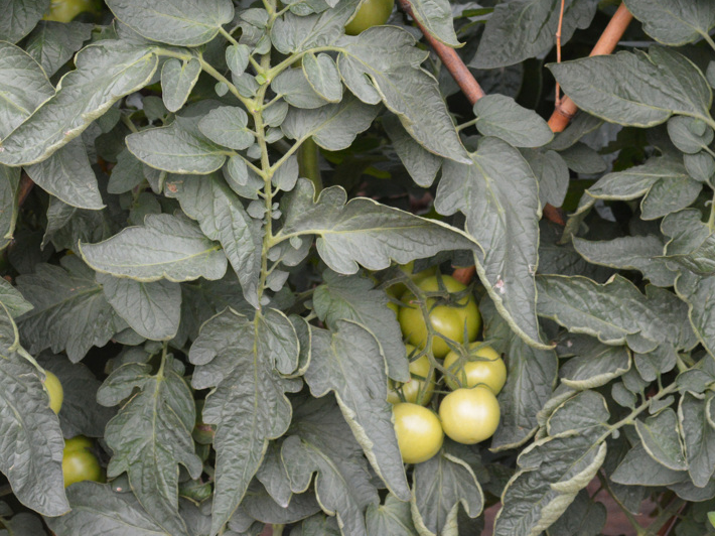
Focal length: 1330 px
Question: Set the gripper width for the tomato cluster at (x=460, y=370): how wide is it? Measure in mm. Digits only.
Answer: 89

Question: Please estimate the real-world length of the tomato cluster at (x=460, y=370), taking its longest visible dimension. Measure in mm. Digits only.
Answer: 135

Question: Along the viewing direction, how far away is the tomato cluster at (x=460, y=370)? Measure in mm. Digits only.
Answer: 1005

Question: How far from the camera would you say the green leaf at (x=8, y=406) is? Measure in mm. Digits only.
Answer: 928

